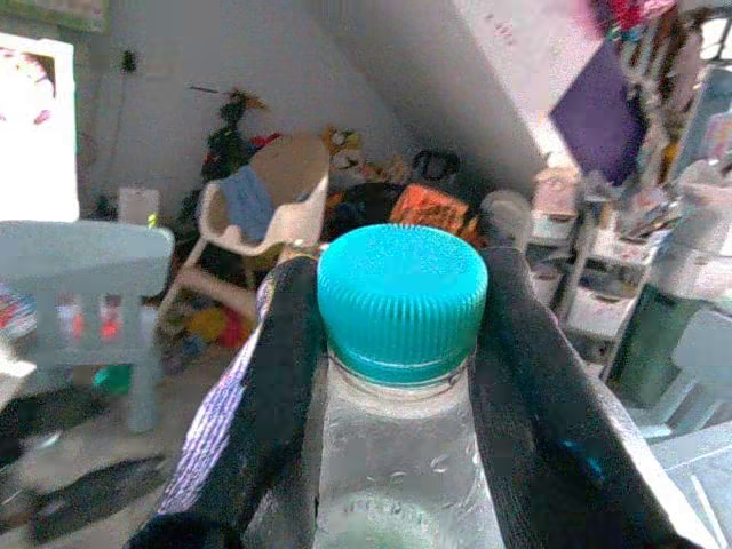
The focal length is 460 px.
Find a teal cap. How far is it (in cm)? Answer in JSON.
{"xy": [400, 300], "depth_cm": 7.2}
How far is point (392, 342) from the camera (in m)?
0.074
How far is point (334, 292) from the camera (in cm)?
7.6
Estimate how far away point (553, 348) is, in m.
0.067
